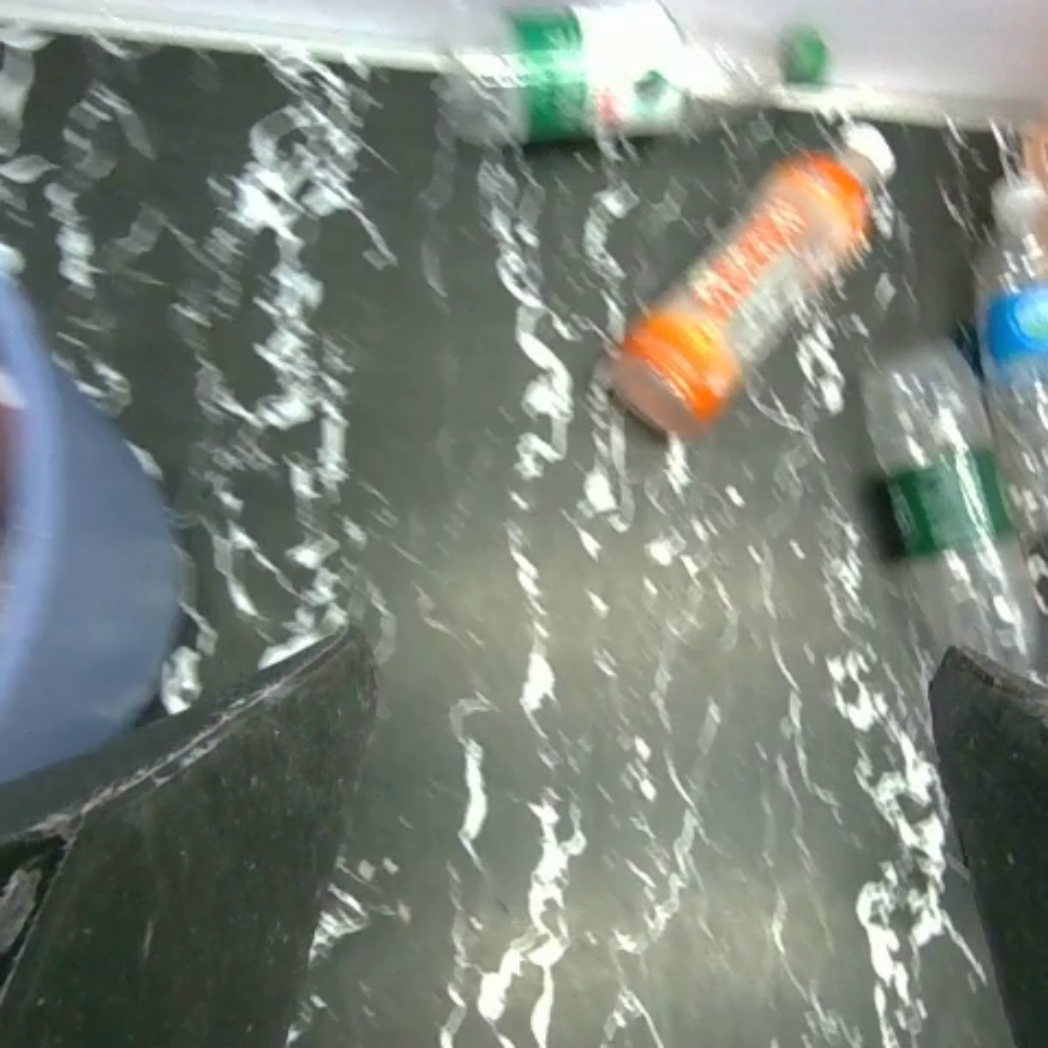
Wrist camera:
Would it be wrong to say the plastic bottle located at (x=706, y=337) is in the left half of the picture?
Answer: yes
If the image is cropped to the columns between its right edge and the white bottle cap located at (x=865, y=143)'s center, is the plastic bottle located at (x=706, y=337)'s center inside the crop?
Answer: no
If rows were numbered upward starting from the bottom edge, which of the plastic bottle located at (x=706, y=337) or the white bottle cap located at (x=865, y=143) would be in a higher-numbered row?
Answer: the white bottle cap
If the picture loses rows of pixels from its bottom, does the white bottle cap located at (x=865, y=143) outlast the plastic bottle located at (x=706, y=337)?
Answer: yes
